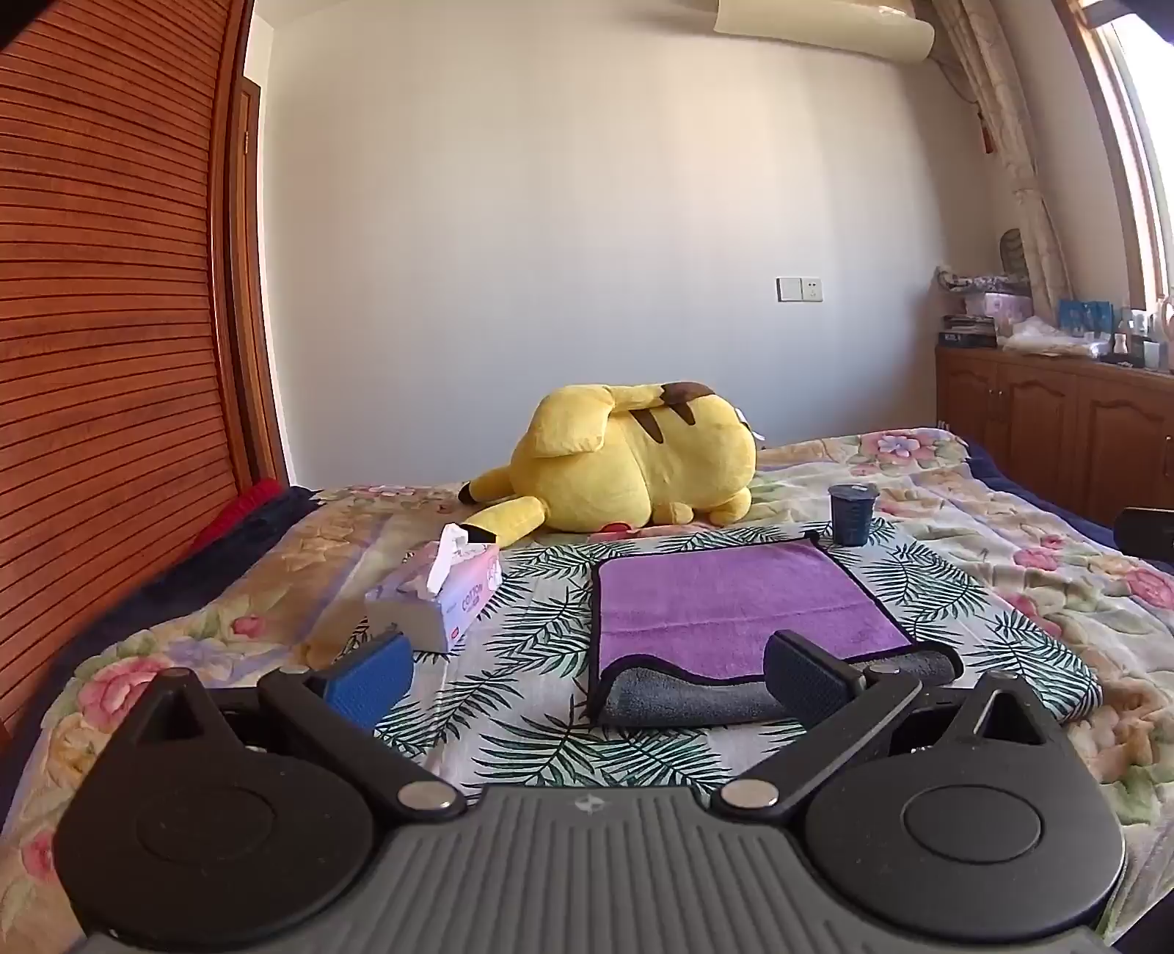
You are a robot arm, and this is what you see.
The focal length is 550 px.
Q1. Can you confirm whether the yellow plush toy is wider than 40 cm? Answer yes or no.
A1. No.

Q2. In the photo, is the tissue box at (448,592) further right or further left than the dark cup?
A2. left

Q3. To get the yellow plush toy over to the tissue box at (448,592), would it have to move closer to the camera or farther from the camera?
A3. closer

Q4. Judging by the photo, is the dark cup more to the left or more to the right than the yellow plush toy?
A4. right

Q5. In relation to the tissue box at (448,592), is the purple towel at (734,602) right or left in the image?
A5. right

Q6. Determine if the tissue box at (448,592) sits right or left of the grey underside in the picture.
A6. left

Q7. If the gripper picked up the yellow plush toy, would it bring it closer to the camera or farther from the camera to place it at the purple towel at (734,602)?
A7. closer

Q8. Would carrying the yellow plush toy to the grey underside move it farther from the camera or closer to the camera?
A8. closer

